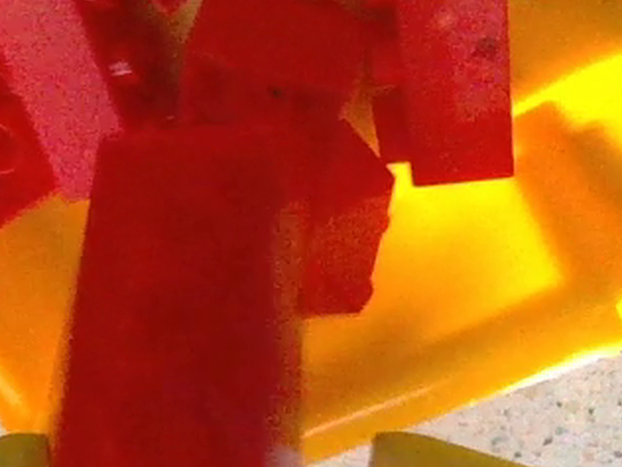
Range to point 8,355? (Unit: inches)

7in

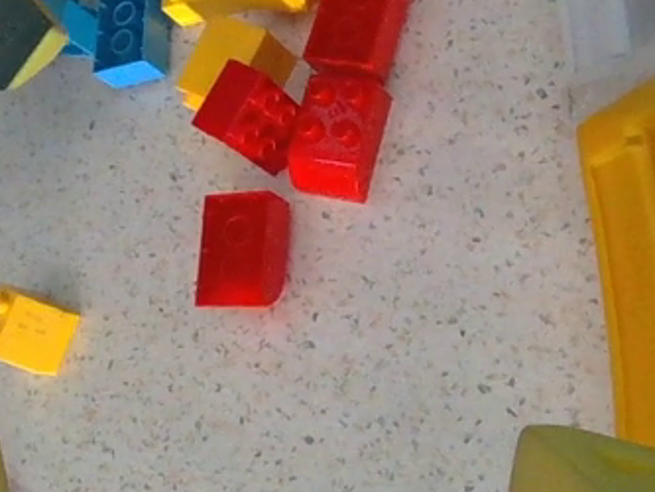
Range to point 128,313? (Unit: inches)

14in

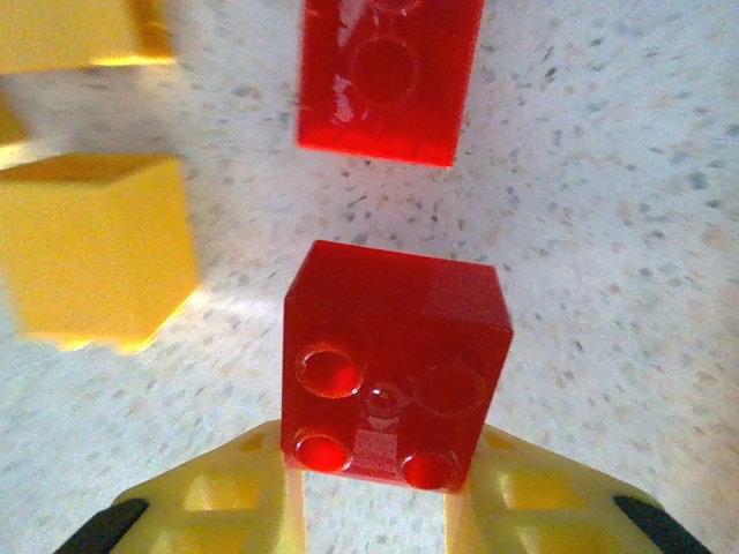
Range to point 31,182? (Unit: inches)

4in

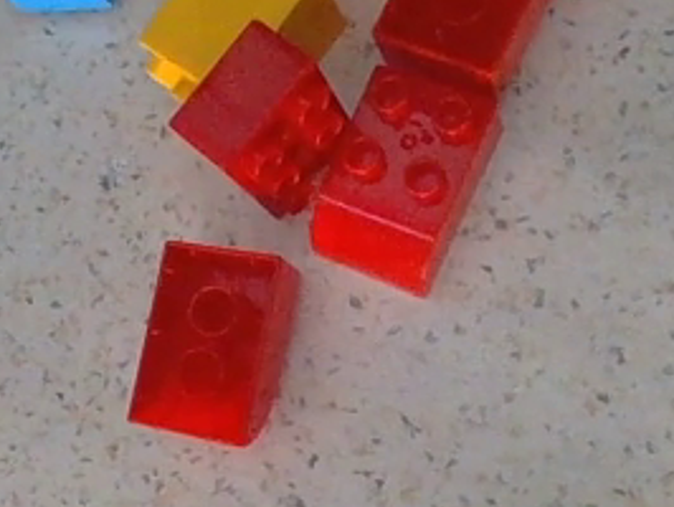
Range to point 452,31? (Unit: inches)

10in

